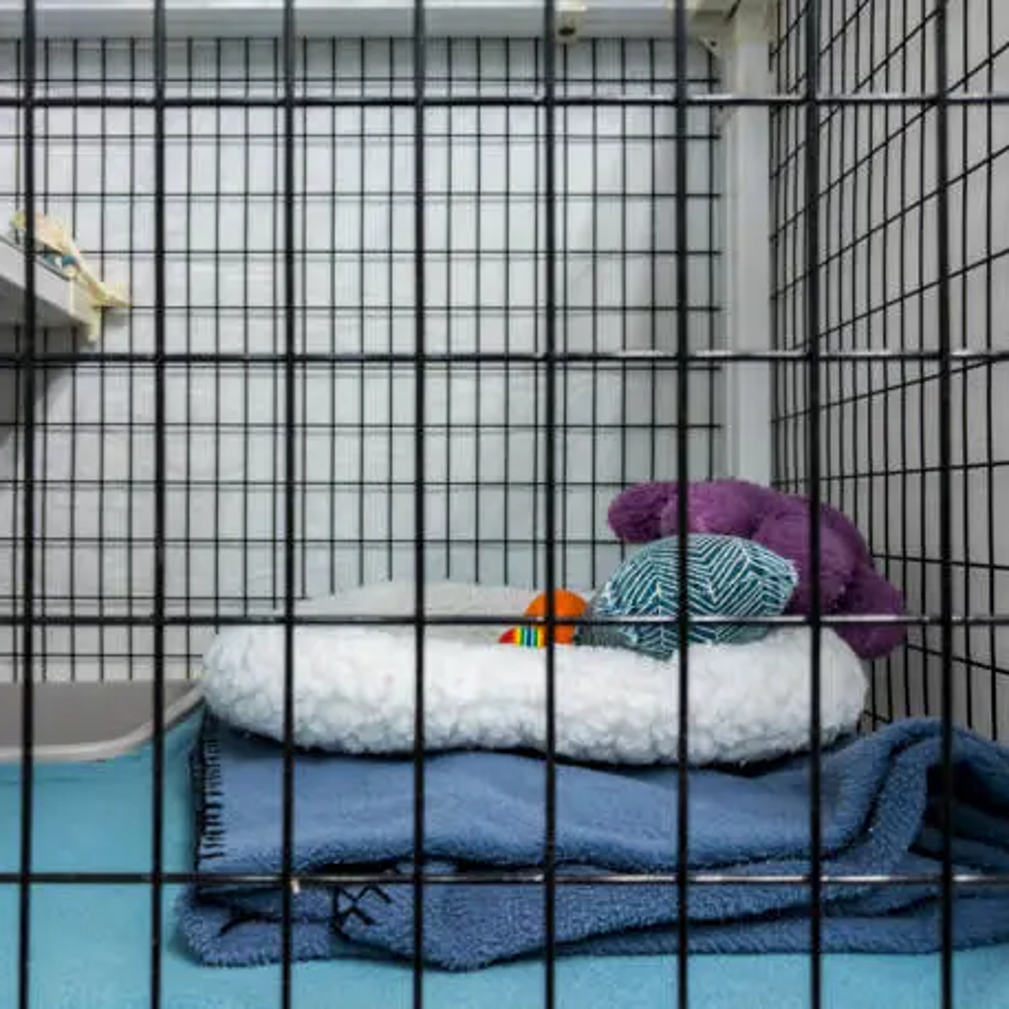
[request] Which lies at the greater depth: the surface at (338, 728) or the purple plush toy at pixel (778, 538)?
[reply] The purple plush toy at pixel (778, 538)
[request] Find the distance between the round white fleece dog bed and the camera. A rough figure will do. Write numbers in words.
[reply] One hundred fourteen centimetres
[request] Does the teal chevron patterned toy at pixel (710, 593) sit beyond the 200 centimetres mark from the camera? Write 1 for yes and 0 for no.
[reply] 0
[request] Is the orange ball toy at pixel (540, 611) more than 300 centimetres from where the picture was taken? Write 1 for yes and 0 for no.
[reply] 0
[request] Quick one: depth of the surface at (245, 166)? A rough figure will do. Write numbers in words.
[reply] One hundred seventy-two centimetres
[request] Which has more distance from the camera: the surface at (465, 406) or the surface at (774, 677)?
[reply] The surface at (465, 406)
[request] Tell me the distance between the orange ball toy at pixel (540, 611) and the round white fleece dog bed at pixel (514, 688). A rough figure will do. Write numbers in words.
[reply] Twenty-four centimetres
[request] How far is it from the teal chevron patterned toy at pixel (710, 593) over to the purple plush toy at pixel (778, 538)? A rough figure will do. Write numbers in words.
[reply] Seventeen centimetres
